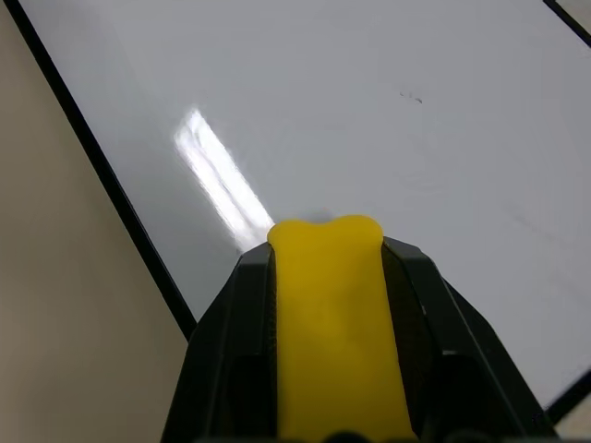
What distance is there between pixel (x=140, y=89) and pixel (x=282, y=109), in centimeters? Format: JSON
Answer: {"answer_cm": 5}
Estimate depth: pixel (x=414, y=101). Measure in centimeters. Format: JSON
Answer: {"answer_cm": 13}
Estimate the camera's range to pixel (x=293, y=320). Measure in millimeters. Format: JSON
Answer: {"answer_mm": 82}
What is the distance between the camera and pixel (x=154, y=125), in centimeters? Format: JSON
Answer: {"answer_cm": 12}
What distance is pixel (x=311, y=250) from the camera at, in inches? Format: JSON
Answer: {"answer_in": 4}
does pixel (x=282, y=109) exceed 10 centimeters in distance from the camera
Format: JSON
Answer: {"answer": true}
